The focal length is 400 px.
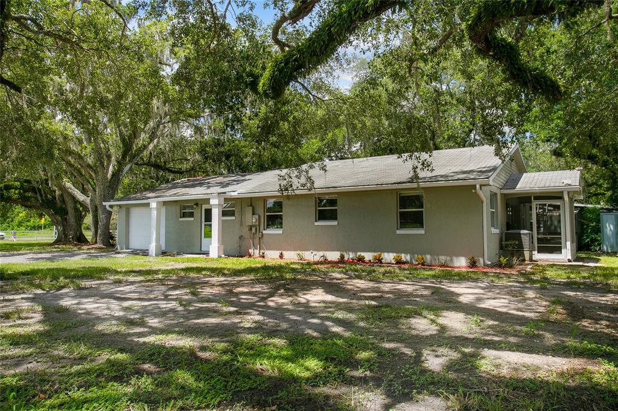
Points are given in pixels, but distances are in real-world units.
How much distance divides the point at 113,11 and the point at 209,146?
44.1ft

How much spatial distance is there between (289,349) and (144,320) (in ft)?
7.59

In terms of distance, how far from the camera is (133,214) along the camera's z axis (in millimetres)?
20047

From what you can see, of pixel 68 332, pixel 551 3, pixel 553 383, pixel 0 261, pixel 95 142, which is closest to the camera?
pixel 553 383

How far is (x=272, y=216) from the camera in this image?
15719 mm

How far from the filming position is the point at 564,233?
13.8 metres

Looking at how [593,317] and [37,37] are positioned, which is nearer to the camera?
[593,317]

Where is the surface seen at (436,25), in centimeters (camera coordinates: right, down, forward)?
(249, -353, 775)

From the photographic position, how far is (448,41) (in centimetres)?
859

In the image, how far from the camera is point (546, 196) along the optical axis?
14.3 meters

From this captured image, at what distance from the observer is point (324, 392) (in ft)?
10.1

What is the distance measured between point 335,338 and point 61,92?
37.8ft

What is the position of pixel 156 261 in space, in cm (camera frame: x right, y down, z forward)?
(-531, 195, 1377)

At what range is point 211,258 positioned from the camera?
595 inches

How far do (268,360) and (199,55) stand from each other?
804 centimetres

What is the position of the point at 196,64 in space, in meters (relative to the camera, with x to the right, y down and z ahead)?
(-2.75, -3.44, 9.67)

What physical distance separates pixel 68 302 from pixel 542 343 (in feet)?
22.1

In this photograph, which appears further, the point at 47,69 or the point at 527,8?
the point at 47,69

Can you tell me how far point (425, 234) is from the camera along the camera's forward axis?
1260 cm

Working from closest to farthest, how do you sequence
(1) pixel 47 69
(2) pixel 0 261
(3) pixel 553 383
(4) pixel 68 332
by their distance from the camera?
(3) pixel 553 383
(4) pixel 68 332
(1) pixel 47 69
(2) pixel 0 261

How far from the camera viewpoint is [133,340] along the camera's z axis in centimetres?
436

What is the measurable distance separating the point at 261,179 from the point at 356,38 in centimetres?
944

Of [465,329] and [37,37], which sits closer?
[465,329]
